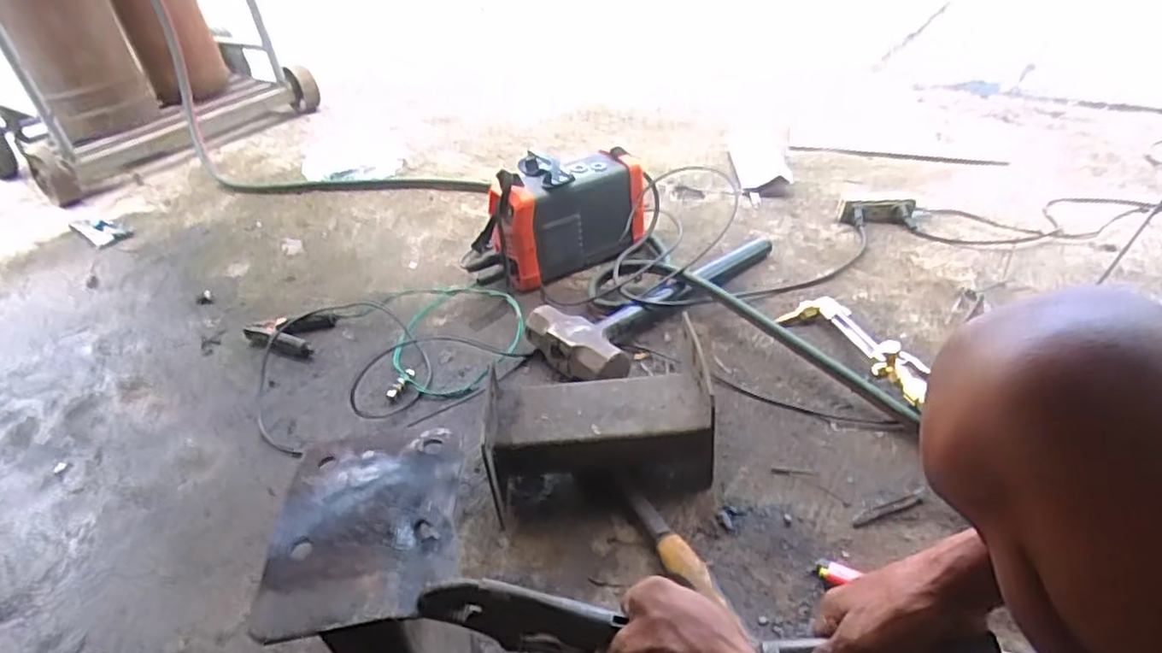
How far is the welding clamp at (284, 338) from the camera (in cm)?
107.4
